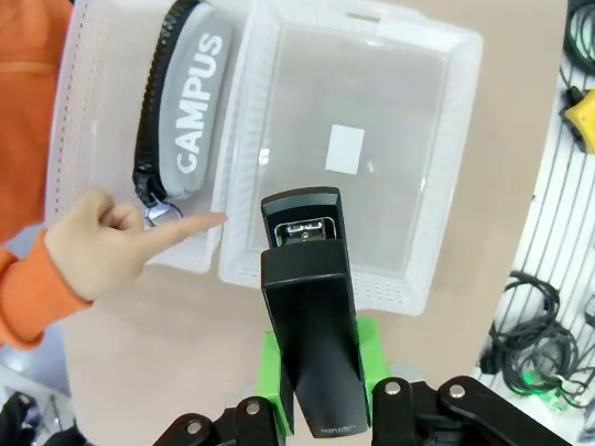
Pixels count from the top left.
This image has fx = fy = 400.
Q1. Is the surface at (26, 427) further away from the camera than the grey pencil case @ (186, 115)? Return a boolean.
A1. true

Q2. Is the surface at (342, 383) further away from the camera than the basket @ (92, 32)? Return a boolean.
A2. false

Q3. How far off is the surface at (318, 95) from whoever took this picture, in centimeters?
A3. roughly 41.9 centimeters

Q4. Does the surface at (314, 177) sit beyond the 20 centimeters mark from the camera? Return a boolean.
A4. true

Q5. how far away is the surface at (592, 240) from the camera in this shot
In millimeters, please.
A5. roughly 549 millimeters

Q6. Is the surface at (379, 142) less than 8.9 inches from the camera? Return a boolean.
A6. false

